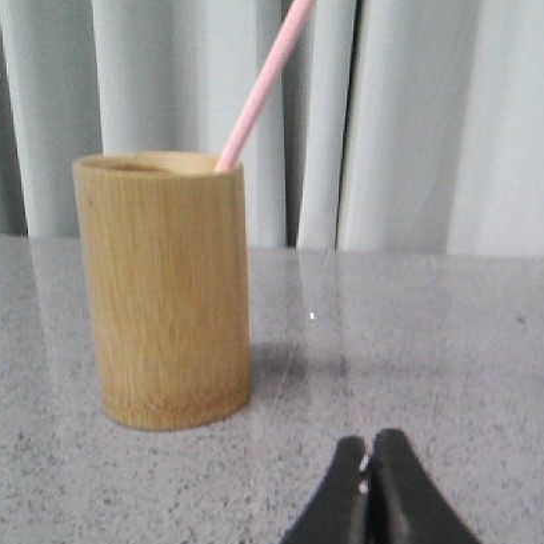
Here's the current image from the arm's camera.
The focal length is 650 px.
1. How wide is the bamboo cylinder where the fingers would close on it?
3.0 inches
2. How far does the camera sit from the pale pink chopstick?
12.1 inches
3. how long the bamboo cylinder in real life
5.9 inches
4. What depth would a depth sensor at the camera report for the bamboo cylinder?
12.2 inches
